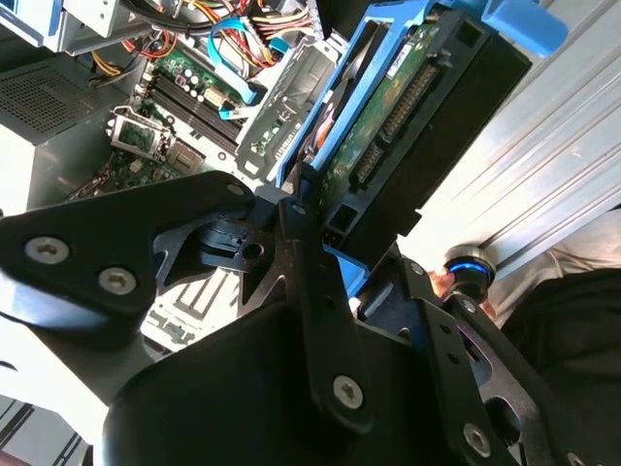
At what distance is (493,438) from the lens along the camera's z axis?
0.072 m

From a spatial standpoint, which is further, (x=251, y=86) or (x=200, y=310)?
(x=200, y=310)

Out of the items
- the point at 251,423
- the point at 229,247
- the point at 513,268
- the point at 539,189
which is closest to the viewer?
the point at 251,423

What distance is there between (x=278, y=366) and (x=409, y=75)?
83 millimetres

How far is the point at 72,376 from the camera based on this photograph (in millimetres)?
63

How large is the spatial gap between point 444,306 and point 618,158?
395 millimetres

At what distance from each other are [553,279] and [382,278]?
0.744m

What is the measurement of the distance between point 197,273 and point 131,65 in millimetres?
413

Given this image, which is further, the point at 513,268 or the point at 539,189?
the point at 513,268

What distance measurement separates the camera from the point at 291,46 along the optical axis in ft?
0.879

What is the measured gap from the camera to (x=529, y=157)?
41.3cm

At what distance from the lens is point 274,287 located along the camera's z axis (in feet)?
0.322

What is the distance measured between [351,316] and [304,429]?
0.027 meters

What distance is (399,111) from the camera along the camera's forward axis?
0.109 metres

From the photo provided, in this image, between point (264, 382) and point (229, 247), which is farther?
point (229, 247)

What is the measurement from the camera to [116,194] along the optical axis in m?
0.087

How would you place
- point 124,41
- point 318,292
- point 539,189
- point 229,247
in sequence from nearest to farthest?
point 318,292 < point 229,247 < point 124,41 < point 539,189

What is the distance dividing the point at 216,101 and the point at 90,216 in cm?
38.4

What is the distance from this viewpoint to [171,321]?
487 millimetres

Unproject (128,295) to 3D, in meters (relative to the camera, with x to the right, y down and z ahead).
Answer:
(-0.032, 0.011, 0.067)

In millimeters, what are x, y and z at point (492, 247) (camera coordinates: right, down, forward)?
(233, 20, 486)

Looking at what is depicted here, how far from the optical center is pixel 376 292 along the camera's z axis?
0.429 feet

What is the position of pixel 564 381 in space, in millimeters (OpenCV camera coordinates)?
(461, 271, 687)
